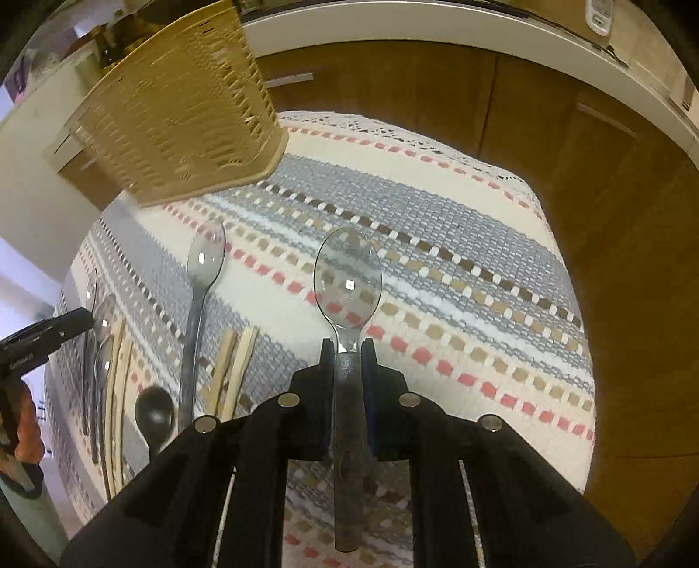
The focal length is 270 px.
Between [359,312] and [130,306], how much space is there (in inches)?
7.63

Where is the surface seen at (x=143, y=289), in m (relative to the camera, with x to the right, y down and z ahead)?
(-0.170, 0.004, 0.176)

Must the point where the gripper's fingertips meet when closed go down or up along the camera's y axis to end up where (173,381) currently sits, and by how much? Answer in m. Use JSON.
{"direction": "down", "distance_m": 0.027}

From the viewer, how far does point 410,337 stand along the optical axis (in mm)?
128

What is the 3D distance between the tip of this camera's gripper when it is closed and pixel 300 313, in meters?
0.04

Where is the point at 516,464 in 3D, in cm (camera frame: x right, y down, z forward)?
(4.3, 4.6, 4.7)

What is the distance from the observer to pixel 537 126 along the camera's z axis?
267mm

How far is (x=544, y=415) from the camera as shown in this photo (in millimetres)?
98

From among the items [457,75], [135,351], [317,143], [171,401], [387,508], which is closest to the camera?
[387,508]

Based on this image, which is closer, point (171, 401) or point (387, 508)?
point (387, 508)

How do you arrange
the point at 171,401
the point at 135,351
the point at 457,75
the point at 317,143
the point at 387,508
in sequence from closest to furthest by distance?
the point at 387,508
the point at 171,401
the point at 135,351
the point at 317,143
the point at 457,75

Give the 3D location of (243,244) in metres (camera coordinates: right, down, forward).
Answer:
(-0.070, -0.027, 0.171)

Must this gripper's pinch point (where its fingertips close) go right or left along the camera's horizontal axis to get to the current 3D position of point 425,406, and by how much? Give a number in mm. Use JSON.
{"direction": "right", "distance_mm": 22}

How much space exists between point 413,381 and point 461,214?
101 millimetres

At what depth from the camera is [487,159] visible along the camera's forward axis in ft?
1.16

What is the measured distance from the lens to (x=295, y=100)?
297 millimetres

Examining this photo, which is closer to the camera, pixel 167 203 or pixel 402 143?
pixel 402 143

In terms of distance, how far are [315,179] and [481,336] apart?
14.9 centimetres

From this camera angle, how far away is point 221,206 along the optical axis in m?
0.19

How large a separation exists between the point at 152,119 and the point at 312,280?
168 mm

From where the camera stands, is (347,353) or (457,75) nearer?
(347,353)

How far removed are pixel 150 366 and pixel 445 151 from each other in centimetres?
26.8

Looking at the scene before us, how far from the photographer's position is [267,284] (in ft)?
0.51

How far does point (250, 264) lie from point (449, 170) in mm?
147

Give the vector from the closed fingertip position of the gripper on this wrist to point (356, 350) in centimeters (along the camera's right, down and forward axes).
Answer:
(0.3, -0.4, 0.1)

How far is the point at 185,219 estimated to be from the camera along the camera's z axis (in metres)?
0.20

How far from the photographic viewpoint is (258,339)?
0.467 ft
